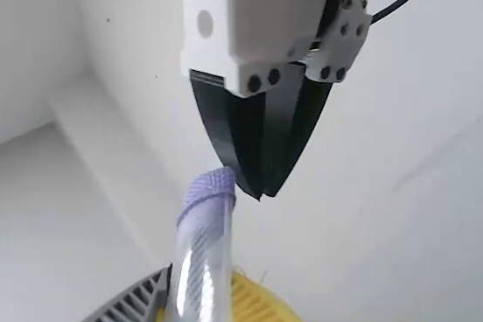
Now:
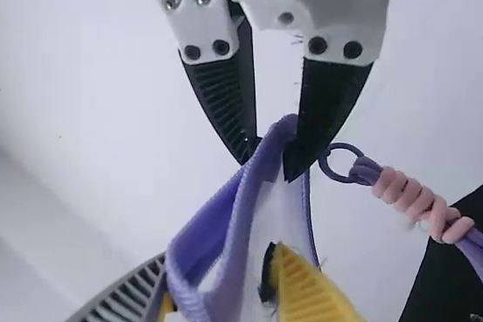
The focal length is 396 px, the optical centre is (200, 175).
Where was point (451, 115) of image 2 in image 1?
out of view
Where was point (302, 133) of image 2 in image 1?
moved
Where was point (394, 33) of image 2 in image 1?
out of view
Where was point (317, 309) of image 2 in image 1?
on the gripper
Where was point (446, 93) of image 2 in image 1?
out of view
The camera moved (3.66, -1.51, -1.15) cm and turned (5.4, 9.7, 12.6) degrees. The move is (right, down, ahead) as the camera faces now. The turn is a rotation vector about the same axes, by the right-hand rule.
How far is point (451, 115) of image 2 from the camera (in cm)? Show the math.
Match in image 1: out of view, so can't triangulate
Depth by eye ≈ 60.7 cm
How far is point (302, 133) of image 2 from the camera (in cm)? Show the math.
Match in image 1: it moved, so can't triangulate
Depth by eye ≈ 15.9 cm
